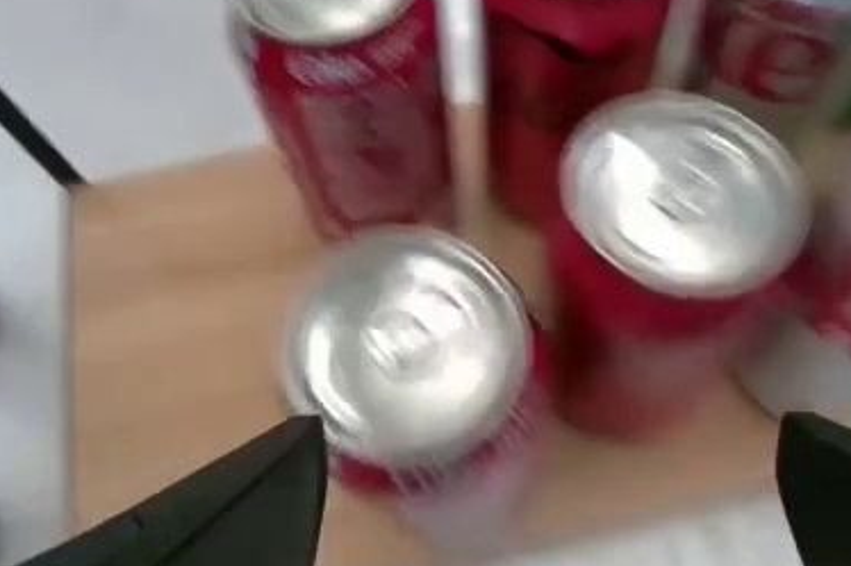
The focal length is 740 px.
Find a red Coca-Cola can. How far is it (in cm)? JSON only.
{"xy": [333, 1], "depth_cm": 20.3}
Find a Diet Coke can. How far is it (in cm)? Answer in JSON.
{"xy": [676, 239], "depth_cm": 17.1}
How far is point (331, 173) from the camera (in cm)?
24.0
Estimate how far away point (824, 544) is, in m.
0.09
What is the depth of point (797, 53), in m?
0.23
